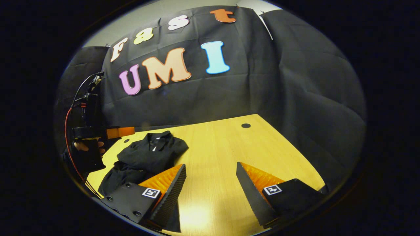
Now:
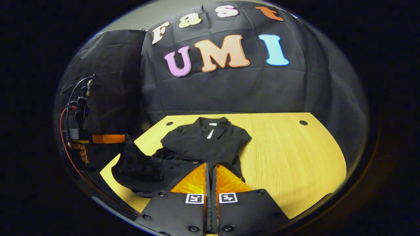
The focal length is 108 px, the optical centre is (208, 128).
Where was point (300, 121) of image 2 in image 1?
[242, 124]
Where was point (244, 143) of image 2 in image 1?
[180, 153]
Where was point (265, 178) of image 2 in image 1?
[195, 183]
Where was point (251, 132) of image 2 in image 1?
[190, 142]
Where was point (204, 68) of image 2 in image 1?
[150, 86]
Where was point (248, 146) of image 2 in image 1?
[184, 155]
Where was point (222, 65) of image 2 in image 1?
[166, 80]
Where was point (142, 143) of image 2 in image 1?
[107, 161]
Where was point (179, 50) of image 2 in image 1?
[130, 69]
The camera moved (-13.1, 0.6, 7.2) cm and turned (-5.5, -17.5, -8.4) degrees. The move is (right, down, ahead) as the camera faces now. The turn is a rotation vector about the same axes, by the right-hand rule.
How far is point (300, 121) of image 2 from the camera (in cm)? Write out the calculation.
Match in image 1: (242, 124)
Lens distortion: too large to triangulate
Depth: about 44.3 cm
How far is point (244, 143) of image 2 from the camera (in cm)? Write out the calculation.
Match in image 1: (180, 153)
Lens distortion: too large to triangulate
Depth: about 40.0 cm
